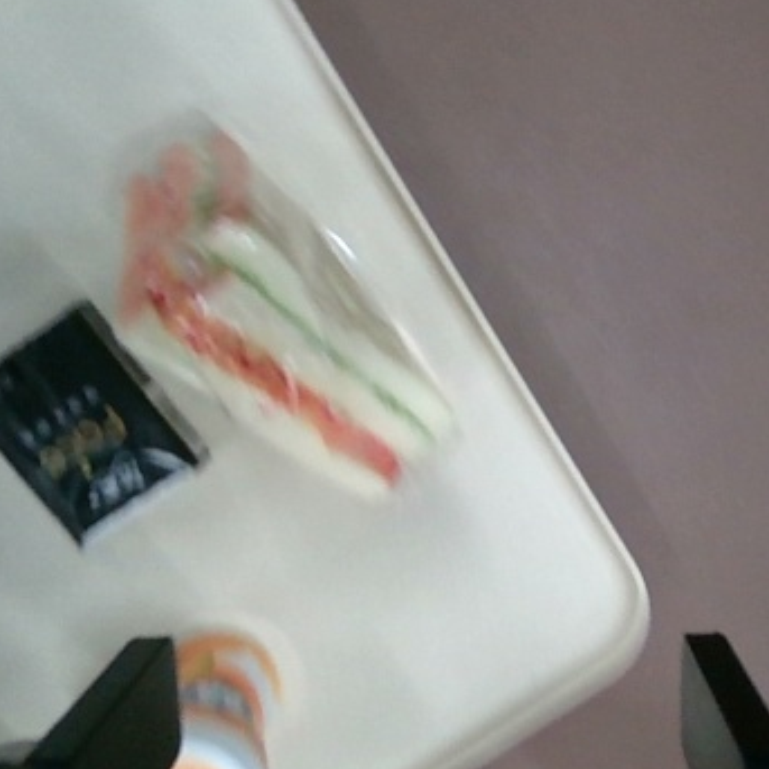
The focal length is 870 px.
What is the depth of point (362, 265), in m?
0.338
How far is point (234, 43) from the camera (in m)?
0.321
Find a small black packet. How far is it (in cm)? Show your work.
Position in the image: (81, 424)
Edge pixels: (19, 346), (137, 498)
Size in pixels = √((137 − 19)² + (498 − 346)²) = 192 px
True size ≈ 6.7 cm
Distance from the camera = focal length × true size / size in pixels = 870 × 6.7 / 192 = 30.4 cm
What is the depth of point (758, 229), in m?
0.359
